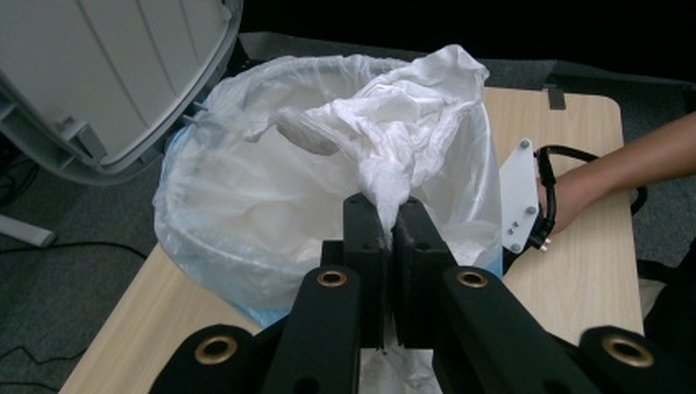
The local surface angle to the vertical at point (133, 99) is 16°.
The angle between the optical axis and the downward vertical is 34°.
